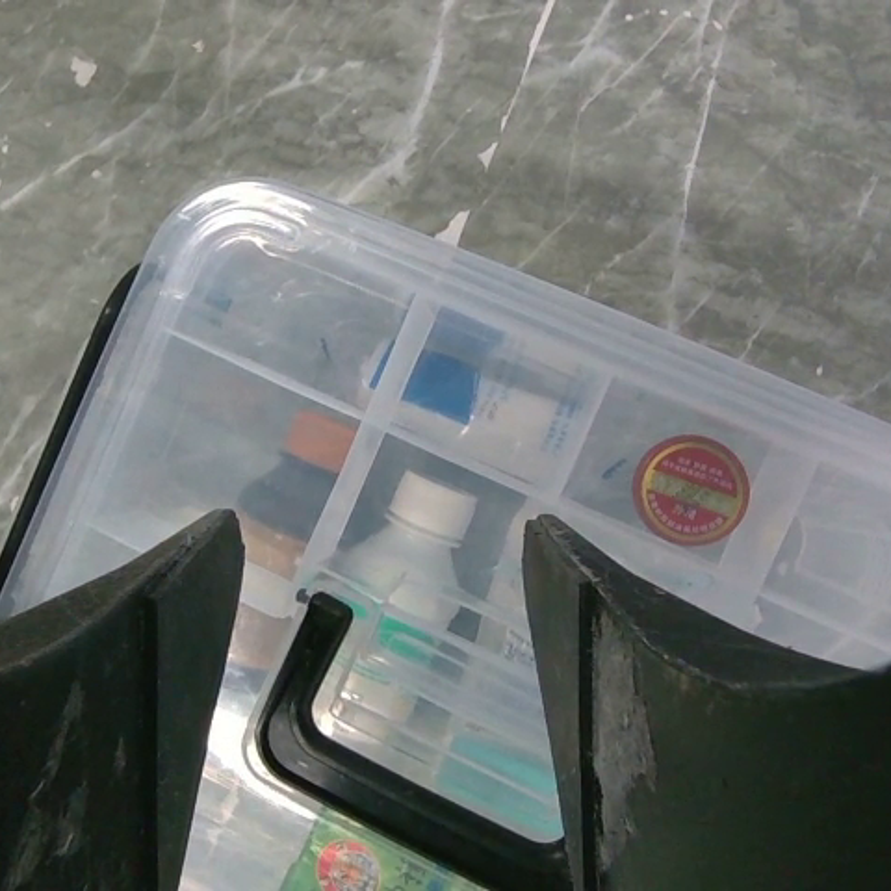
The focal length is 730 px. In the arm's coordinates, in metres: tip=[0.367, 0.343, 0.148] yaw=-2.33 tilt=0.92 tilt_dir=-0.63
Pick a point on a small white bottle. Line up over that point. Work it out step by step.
Small white bottle: at (401, 565)
Spot straight below the gripper: (402, 518)
Error right in the image ≈ 0.000 m
Error up in the image ≈ -0.010 m
Image right, in the arm's axes = (cos(yaw), sin(yaw)) = (cos(-2.33), sin(-2.33)) = (-0.688, -0.725)
Image up, in the arm's axes = (-sin(yaw), cos(yaw)) = (0.725, -0.688)
Move = error right · image right + error up · image up = 0.000 · (-0.688, -0.725) + (-0.010) · (0.725, -0.688) = (-0.007, 0.007) m
Goal = tip + move = (0.367, 0.343) + (-0.007, 0.007) = (0.360, 0.350) m
Distance to move = √((-0.007)² + 0.007²) = 0.010 m
Already lined up (within 0.02 m)? 0.010 < 0.02, so yes
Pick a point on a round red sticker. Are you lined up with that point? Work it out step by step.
Round red sticker: at (689, 481)
Spot straight below the gripper: (402, 518)
Error right in the image ≈ 0.061 m
Error up in the image ≈ 0.008 m
Image right, in the arm's axes = (cos(yaw), sin(yaw)) = (cos(-2.33), sin(-2.33)) = (-0.688, -0.725)
Image up, in the arm's axes = (-sin(yaw), cos(yaw)) = (0.725, -0.688)
Move = error right · image right + error up · image up = 0.061 · (-0.688, -0.725) + 0.008 · (0.725, -0.688) = (-0.036, -0.050) m
Goal = tip + move = (0.367, 0.343) + (-0.036, -0.050) = (0.331, 0.293) m
Distance to move = √((-0.036)² + (-0.050)²) = 0.062 m
Lined up (within 0.02 m)? 0.062 ≥ 0.02, so no
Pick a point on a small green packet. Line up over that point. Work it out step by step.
Small green packet: at (344, 858)
Spot straight below the gripper: (402, 518)
Error right in the image ≈ -0.014 m
Error up in the image ≈ -0.077 m
Image right, in the arm's axes = (cos(yaw), sin(yaw)) = (cos(-2.33), sin(-2.33)) = (-0.688, -0.725)
Image up, in the arm's axes = (-sin(yaw), cos(yaw)) = (0.725, -0.688)
Move = error right · image right + error up · image up = -0.014 · (-0.688, -0.725) + (-0.077) · (0.725, -0.688) = (-0.046, 0.063) m
Goal = tip + move = (0.367, 0.343) + (-0.046, 0.063) = (0.321, 0.406) m
Distance to move = √((-0.046)² + 0.063²) = 0.078 m
Already lined up (within 0.02 m)? 0.078 ≥ 0.02, so no
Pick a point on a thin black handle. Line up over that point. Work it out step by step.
Thin black handle: at (446, 834)
Spot straight below the gripper: (402, 518)
Error right in the image ≈ 0.010 m
Error up in the image ≈ -0.066 m
Image right, in the arm's axes = (cos(yaw), sin(yaw)) = (cos(-2.33), sin(-2.33)) = (-0.688, -0.725)
Image up, in the arm's axes = (-sin(yaw), cos(yaw)) = (0.725, -0.688)
Move = error right · image right + error up · image up = 0.010 · (-0.688, -0.725) + (-0.066) · (0.725, -0.688) = (-0.055, 0.038) m
Goal = tip + move = (0.367, 0.343) + (-0.055, 0.038) = (0.312, 0.381) m
Distance to move = √((-0.055)² + 0.038²) = 0.067 m
Already lined up (within 0.02 m)? 0.067 ≥ 0.02, so no
